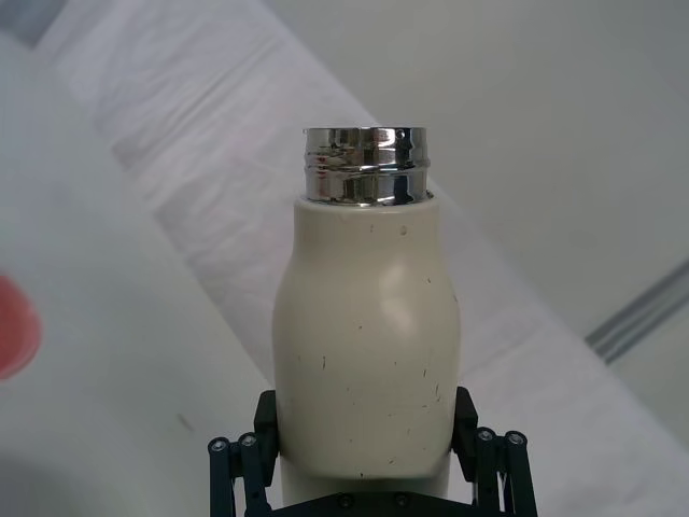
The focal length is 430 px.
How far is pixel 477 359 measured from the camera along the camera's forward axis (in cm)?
49.3

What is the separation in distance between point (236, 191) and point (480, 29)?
1.827 feet

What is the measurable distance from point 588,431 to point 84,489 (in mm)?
469

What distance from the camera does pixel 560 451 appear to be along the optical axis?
46.1 cm

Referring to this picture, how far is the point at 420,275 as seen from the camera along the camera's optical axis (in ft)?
0.430

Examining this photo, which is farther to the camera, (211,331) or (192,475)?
(211,331)

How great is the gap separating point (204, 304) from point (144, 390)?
184mm

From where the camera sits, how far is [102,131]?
674mm

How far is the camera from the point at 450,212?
0.529m

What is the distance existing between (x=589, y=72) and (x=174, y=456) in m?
0.842

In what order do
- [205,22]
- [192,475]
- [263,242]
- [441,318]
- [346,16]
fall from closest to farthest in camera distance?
[441,318] → [192,475] → [263,242] → [205,22] → [346,16]

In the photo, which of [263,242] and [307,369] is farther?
[263,242]

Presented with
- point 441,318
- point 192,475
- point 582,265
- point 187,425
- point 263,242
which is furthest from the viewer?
point 582,265

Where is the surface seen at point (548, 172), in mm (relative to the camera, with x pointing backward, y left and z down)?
(-737, -351, -162)

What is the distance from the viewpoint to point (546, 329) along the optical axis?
1.576 ft

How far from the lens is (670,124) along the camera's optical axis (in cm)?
69.6

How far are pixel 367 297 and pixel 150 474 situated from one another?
0.774 ft

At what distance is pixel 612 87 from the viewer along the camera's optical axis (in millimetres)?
723

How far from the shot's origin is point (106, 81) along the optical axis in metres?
0.679

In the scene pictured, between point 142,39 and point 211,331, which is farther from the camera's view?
point 142,39

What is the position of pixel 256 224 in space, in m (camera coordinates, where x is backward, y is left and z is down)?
(-0.591, 0.127, -0.057)

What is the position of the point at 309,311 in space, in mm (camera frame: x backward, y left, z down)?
(-133, 12, 15)

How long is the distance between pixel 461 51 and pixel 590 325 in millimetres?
544
